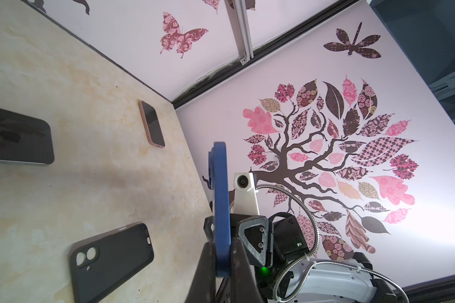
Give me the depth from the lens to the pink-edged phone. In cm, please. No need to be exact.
58 centimetres
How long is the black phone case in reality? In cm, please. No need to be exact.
15 centimetres
